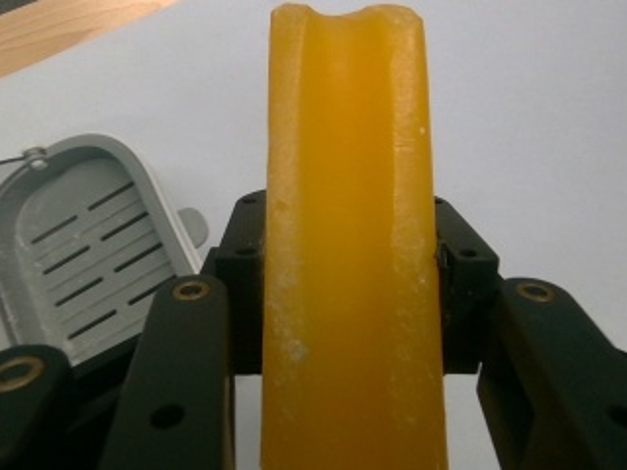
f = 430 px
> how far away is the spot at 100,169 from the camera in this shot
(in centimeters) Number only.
19.6
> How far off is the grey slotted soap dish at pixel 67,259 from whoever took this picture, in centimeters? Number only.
19.2
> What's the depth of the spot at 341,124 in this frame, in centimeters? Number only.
8.7
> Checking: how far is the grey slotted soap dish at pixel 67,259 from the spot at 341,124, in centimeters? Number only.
16.1
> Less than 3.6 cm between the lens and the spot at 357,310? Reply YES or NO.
NO
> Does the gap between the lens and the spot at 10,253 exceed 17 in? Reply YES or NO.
NO
